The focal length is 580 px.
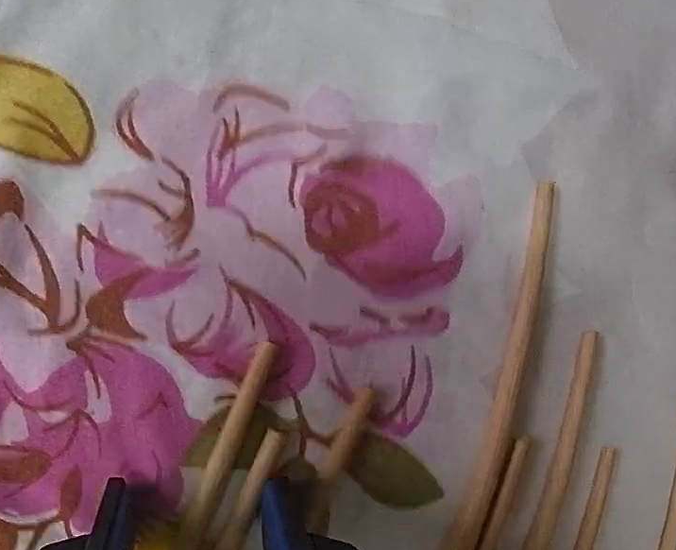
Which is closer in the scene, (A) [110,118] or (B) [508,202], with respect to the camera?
(A) [110,118]

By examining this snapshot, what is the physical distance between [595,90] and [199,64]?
11.0 cm

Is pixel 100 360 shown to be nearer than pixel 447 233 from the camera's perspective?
Yes

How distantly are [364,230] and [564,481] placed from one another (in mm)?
76

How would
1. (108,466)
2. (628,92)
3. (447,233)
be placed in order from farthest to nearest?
(628,92) > (447,233) > (108,466)

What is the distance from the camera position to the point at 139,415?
110mm

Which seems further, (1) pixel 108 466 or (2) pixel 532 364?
(2) pixel 532 364

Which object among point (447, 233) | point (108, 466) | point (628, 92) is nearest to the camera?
point (108, 466)

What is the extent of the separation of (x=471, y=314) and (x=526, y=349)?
1.7cm

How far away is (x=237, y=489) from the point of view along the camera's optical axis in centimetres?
11.0

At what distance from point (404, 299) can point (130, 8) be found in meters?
0.095

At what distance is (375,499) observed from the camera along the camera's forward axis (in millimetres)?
116

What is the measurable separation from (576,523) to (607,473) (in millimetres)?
15

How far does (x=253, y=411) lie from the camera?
0.114 m

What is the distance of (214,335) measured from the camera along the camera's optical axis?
0.115m

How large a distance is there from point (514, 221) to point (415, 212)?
0.092ft

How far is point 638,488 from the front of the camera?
13.4cm

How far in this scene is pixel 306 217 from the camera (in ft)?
0.401

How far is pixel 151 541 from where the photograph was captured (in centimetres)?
10.4

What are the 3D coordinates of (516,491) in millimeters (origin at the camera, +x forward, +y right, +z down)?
(124, 43, 48)

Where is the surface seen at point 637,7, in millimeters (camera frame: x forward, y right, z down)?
(155, 100, -87)

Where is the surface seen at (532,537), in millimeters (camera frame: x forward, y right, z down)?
(121, 48, 58)

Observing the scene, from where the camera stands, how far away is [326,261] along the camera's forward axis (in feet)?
0.401
